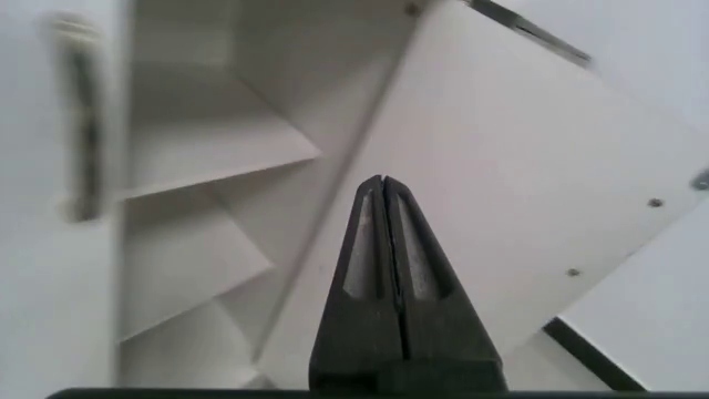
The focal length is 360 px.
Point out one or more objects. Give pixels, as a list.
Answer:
- open door (532, 200)

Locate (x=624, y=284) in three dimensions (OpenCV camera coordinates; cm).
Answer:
(71.0, 21.3, 93.5)

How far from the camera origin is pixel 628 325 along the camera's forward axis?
3.108 ft

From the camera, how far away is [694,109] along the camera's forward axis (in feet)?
2.562

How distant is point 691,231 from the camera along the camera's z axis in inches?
32.83

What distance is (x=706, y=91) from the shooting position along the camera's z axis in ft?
2.506

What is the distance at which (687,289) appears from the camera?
0.860 metres

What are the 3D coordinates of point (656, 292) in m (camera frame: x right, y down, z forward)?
(0.763, 0.224, 0.897)

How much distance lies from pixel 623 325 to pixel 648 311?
7.1cm

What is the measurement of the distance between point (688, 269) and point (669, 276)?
1.55 inches

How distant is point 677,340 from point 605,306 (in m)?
0.161

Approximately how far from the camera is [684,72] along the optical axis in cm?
77.7

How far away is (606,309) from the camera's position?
97.1 cm

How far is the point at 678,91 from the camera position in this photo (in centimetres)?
78.9
